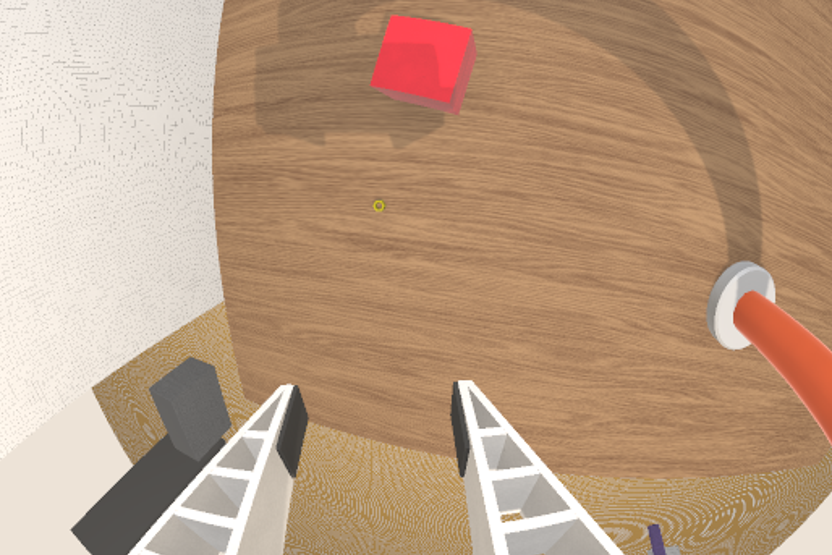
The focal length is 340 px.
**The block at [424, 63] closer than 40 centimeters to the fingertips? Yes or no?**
Yes

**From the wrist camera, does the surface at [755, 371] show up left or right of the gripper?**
Right

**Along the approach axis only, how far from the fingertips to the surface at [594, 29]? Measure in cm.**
19.5 centimeters

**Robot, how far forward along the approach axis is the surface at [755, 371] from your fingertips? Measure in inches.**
3.2 inches

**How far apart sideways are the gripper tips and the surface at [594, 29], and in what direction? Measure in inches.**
Right 6.7 inches

